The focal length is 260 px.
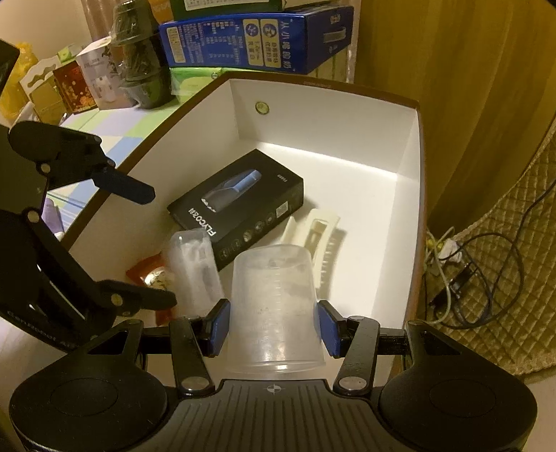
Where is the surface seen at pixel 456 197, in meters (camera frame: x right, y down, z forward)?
(0.515, -0.089, 0.650)

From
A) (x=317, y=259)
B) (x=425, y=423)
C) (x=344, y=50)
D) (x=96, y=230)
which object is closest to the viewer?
(x=425, y=423)

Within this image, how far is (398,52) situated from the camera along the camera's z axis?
422 mm

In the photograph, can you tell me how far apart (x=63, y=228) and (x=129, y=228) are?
0.725 ft

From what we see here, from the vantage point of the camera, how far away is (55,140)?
0.131 m

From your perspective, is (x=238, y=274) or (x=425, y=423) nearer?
(x=425, y=423)

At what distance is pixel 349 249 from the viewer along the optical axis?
282mm

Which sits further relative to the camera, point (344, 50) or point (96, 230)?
point (344, 50)

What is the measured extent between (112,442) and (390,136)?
357 mm

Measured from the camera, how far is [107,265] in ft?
0.714

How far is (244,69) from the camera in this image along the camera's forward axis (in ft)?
1.208

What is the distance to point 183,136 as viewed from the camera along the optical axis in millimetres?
280

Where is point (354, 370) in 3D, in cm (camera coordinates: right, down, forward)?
(2.1, 3.8, 6.2)

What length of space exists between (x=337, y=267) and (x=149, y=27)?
51.5 centimetres

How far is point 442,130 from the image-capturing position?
0.520m

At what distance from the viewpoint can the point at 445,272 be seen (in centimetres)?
56.6

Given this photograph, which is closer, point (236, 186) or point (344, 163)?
point (236, 186)

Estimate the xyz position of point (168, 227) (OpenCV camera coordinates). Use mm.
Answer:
(-129, 1, 298)

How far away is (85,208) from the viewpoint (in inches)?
7.21

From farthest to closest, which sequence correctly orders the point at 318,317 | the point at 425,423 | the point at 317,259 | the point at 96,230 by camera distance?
the point at 317,259
the point at 96,230
the point at 318,317
the point at 425,423

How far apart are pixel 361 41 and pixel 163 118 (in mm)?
430

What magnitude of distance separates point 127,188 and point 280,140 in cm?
24.9

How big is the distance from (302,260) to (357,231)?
0.168m
